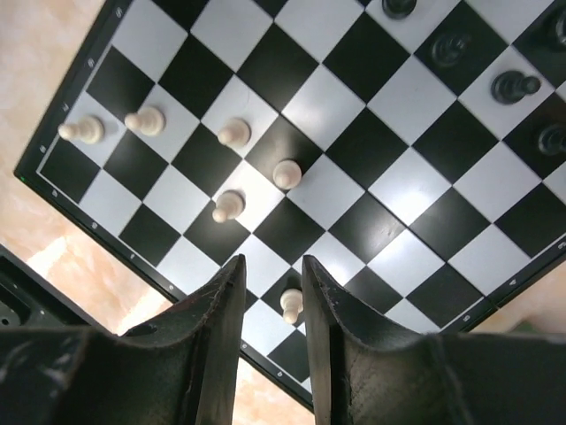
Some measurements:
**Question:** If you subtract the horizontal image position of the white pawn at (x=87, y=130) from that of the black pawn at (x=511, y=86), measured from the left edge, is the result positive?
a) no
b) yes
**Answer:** b)

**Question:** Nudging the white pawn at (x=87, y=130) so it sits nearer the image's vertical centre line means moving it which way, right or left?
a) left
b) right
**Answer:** b)

